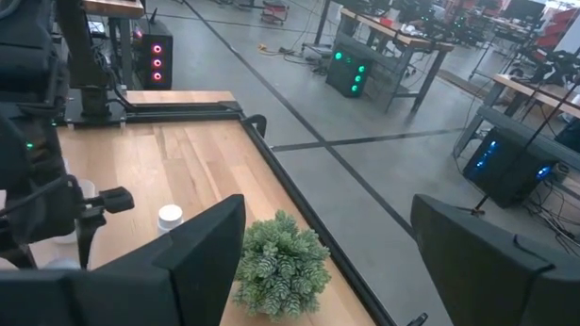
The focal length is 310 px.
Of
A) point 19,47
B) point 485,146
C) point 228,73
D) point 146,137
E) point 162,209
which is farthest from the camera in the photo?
point 228,73

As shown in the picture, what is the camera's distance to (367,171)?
248.8 cm

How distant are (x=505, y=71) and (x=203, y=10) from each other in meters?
4.654

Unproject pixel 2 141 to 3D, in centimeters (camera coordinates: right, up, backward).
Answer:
(-25.5, 1.9, -26.9)

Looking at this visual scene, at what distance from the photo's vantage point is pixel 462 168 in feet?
9.638

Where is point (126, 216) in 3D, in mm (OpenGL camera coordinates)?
(-296, -97, -553)

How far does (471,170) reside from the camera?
279.9 cm

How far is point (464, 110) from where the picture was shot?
426.7 cm

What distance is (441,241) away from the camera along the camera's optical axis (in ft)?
0.272

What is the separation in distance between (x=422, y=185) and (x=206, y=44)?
325.7 centimetres

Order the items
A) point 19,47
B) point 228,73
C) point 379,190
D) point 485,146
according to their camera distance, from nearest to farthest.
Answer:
1. point 19,47
2. point 379,190
3. point 485,146
4. point 228,73

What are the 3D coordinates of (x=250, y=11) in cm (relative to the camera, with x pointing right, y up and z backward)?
(-74.8, 286.6, -570.6)

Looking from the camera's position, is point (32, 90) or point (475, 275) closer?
point (475, 275)

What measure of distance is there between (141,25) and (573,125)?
149.50 inches

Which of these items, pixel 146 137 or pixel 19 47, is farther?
pixel 146 137

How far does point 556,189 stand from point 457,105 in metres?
1.991

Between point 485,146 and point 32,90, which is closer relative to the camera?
point 32,90

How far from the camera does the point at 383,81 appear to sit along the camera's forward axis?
3642mm

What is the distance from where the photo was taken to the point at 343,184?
228.1cm

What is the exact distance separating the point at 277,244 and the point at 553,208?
328.7 centimetres

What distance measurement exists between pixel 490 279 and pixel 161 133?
81.5 centimetres

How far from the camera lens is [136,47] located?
2.584 metres

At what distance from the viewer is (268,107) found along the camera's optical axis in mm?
3014
